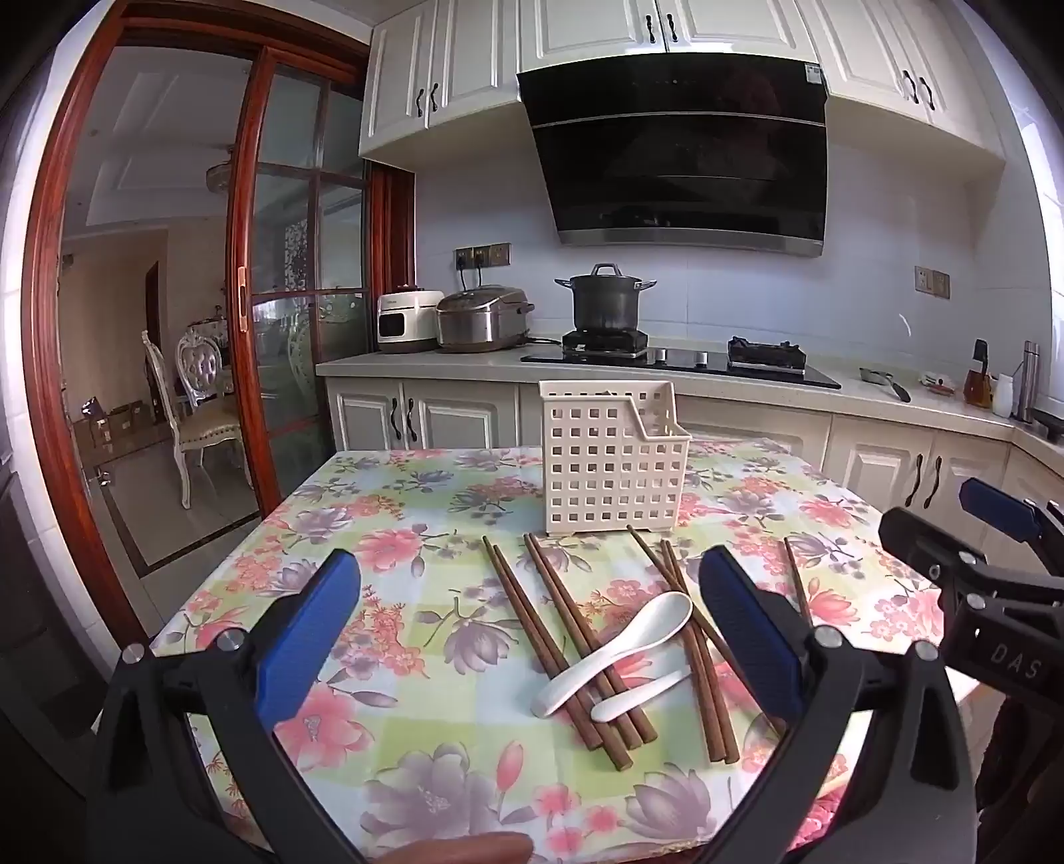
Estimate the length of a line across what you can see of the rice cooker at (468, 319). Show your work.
Actual size: about 30.9 cm
Opposite edges: (436, 321), (527, 317)
Apparent size = sqrt((527 - 436)^2 + (321 - 317)^2) = 91 px
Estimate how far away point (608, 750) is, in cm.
17.9
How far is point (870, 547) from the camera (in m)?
0.336
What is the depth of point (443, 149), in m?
1.314
